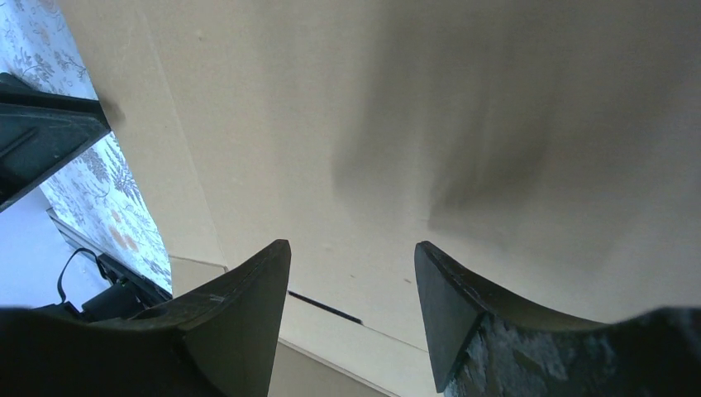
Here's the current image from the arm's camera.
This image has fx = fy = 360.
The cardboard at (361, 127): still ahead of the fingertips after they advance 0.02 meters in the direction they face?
Yes.
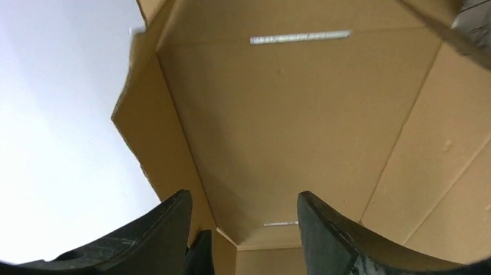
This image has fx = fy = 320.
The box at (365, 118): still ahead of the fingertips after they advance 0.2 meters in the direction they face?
No.
